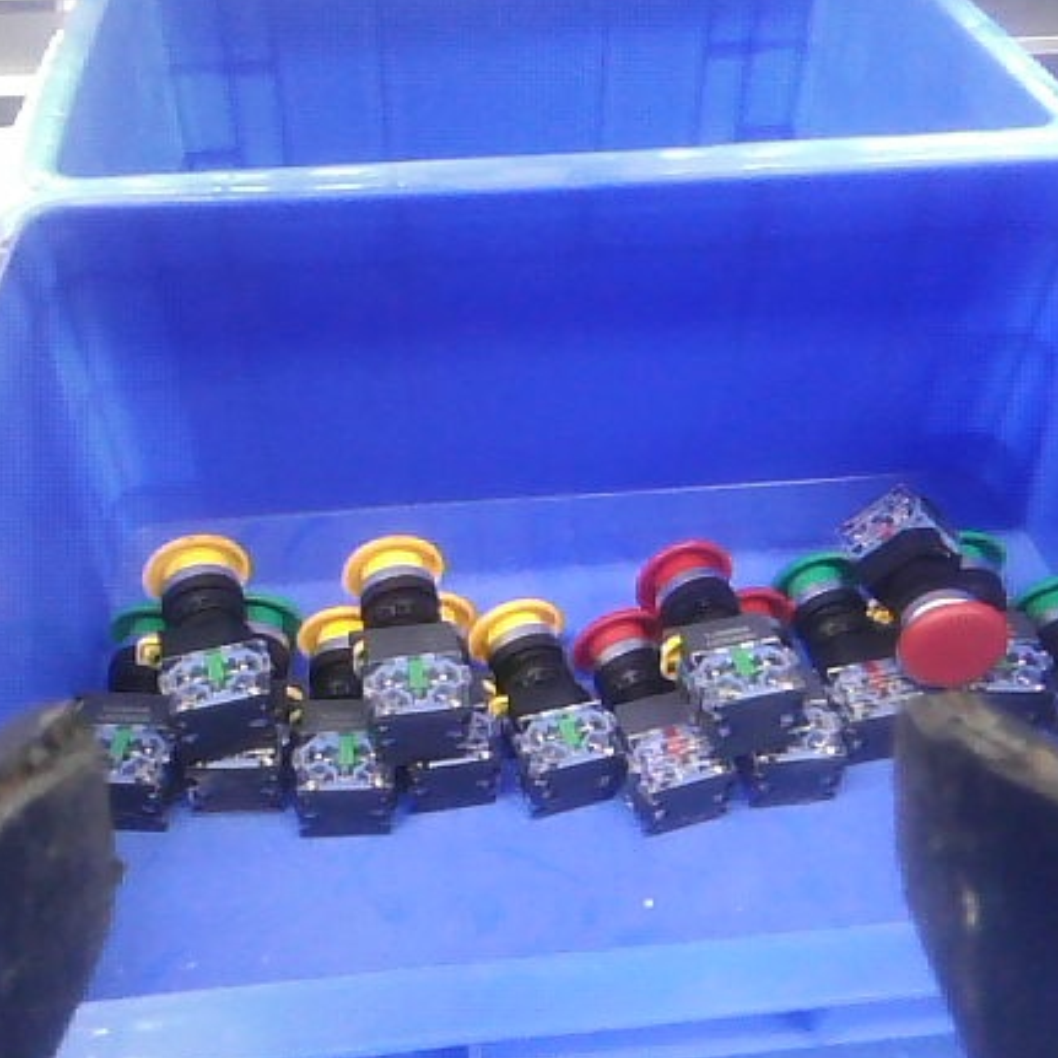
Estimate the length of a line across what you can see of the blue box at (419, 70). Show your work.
Actual size ≈ 42.9 cm
Edges: (44, 74), (1036, 65)
Size in pixels = √((1036 − 44)² + (74 − 65)²) = 992 px
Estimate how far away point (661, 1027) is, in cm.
22.9
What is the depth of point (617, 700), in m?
0.442
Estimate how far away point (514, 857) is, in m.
0.420
